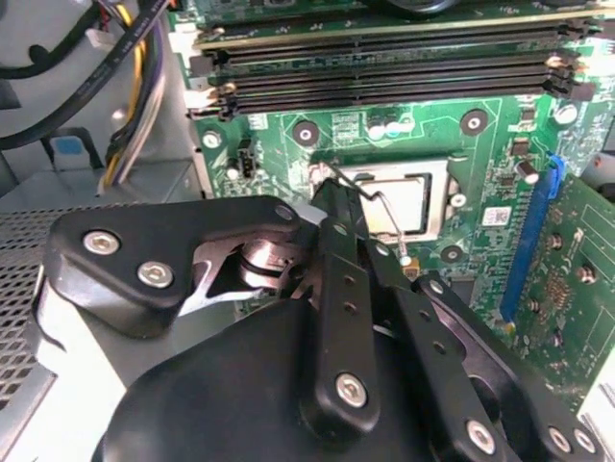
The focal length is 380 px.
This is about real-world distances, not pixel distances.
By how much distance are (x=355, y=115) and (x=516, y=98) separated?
7.0cm

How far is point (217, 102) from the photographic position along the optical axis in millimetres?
154

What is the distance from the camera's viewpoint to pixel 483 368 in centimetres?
10.0

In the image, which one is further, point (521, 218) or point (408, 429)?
point (521, 218)

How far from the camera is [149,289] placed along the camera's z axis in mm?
68

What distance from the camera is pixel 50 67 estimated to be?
17.0 centimetres

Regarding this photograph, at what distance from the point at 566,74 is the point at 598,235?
6.3 centimetres

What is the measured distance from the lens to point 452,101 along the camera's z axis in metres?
0.166

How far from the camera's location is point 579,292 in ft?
0.529

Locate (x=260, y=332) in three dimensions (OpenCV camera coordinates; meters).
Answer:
(-0.009, 0.021, 0.076)

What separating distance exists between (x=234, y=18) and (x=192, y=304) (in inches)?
4.54

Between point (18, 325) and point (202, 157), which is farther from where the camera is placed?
point (202, 157)

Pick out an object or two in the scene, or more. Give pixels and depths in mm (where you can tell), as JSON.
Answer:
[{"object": "thin wire socket lever", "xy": [393, 217]}, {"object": "cpu", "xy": [399, 197], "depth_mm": 187}]

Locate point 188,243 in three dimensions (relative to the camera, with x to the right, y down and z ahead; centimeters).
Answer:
(-2.6, 0.3, 8.3)

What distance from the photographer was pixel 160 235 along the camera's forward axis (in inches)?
3.20

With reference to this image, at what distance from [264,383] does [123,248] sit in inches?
1.45

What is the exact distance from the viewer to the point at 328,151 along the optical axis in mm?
181

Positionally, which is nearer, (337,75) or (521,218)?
(337,75)
